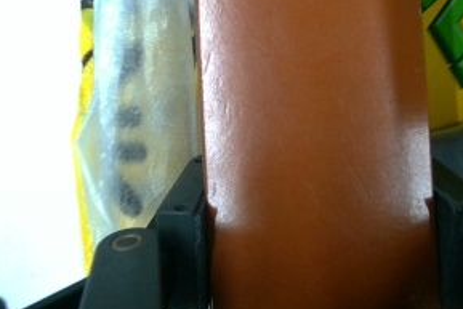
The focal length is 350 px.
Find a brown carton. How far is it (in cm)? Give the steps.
Location: (313, 152)
Opposite edges: (206, 157), (428, 144)
Apparent size = sqrt((428 - 206)^2 + (157 - 144)^2) = 222 px
Real size ≈ 4.5 cm
Distance = focal length * real size / apparent size = 350 * 4.5 / 222 = 7.1 cm
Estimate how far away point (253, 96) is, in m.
0.070
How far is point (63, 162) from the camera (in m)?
0.127
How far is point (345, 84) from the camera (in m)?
0.069
